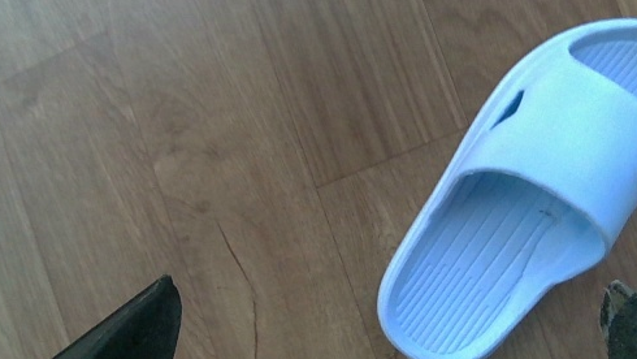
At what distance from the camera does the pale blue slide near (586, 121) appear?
Around 26.4 cm
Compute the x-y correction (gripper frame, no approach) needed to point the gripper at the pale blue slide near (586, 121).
Right: 11.9 cm, then down: 3.4 cm
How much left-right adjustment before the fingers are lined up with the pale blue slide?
Right: 11.9 cm
